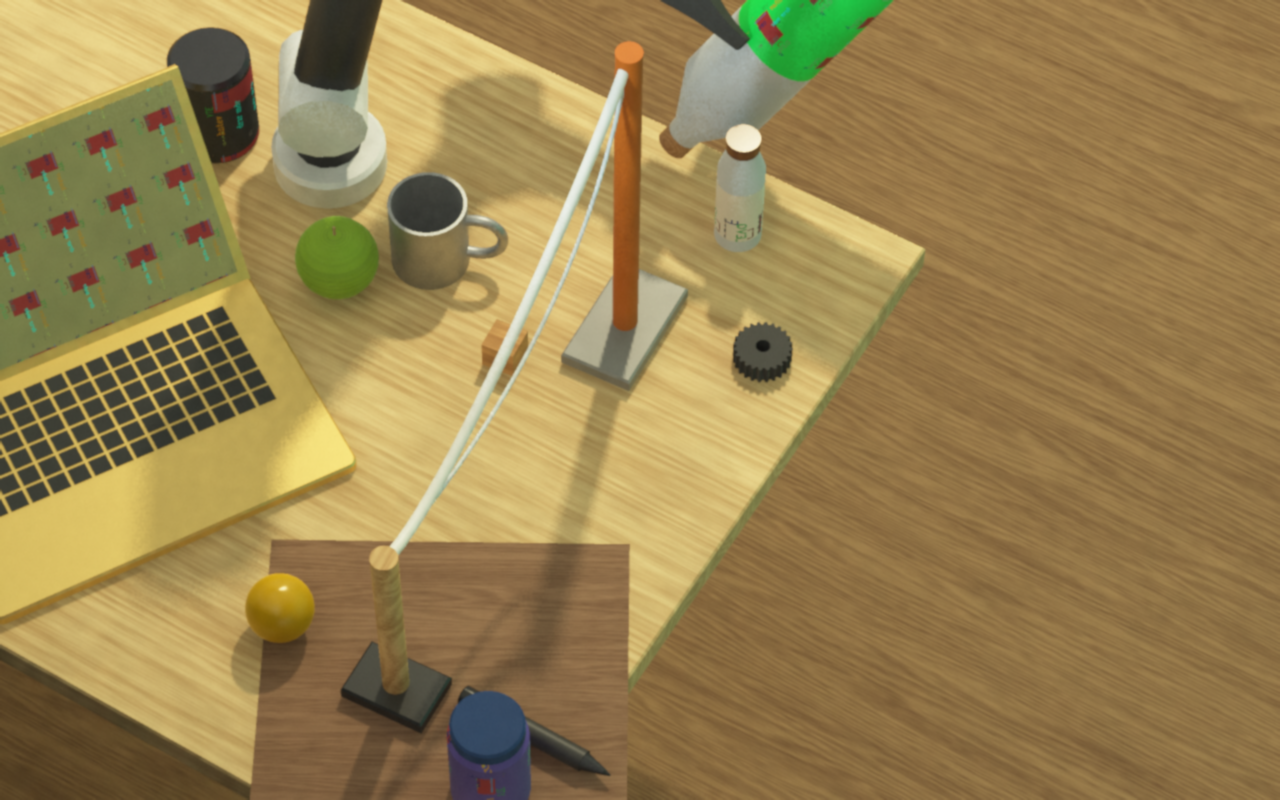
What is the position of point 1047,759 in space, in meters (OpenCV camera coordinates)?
(0.413, 0.364, 3.381)

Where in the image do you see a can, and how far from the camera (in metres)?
[219, 90], 2.938 metres

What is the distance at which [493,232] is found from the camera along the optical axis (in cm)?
291.1

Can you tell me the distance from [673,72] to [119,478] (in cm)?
125.1

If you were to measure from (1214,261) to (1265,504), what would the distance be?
1.060ft

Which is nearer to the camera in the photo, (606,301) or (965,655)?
(606,301)

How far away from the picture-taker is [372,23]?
2.838 meters

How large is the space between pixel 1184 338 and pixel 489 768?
1.360 meters

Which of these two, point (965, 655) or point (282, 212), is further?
point (965, 655)

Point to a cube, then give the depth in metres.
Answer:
(494, 345), 2.878 metres

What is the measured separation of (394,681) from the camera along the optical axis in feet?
8.800

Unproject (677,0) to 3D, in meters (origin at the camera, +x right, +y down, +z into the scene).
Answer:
(0.032, -0.342, 2.854)

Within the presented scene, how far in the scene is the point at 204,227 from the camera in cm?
290.6

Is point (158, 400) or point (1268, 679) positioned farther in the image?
point (1268, 679)

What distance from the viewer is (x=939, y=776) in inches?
132.62

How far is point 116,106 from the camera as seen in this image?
2842 mm

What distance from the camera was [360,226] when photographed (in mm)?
2913

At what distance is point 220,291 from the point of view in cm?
292.9

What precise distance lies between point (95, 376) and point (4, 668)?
0.650 meters
